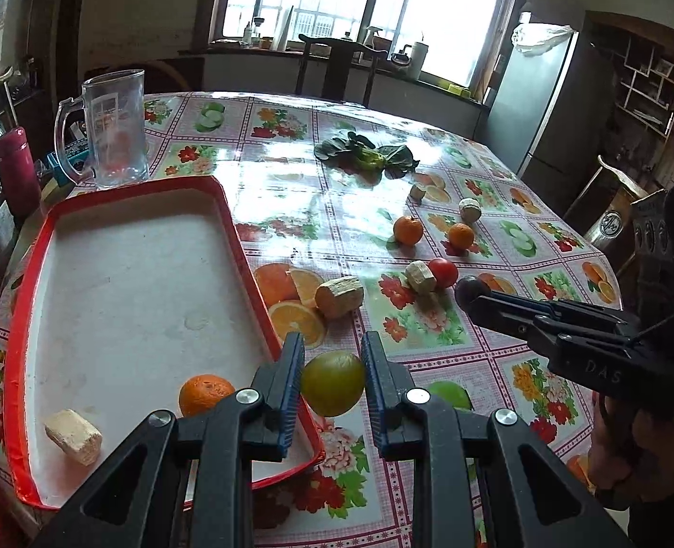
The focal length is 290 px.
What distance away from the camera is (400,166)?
470 millimetres

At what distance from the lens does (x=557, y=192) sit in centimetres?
133.6

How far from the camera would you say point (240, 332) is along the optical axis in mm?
208

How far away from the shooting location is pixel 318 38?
1.139m

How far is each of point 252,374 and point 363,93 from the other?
1600mm

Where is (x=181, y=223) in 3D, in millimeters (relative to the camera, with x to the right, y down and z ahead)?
(-162, -52, 273)

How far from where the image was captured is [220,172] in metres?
0.363

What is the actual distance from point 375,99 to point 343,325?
160.5 cm

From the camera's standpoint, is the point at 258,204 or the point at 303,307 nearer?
the point at 303,307

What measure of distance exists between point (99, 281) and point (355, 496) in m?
0.263

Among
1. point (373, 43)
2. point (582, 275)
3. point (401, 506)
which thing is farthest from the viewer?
point (373, 43)

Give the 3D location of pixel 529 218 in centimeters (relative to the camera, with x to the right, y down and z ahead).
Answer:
(36.7, -10.3, 46.6)

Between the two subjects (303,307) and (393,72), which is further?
(393,72)

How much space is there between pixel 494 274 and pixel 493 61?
1.895 m

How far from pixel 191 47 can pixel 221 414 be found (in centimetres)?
178.4

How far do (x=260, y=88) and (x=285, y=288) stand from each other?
152.4cm

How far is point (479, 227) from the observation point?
1.382 ft

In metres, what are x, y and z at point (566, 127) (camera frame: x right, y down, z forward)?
(1.235, -0.767, 1.067)

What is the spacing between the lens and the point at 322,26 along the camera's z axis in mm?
1271

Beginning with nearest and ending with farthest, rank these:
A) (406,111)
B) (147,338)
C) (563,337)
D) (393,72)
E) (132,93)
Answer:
(563,337)
(147,338)
(132,93)
(393,72)
(406,111)

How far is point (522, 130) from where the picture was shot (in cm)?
127.2

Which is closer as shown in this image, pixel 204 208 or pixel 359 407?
pixel 359 407

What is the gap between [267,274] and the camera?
0.257 meters
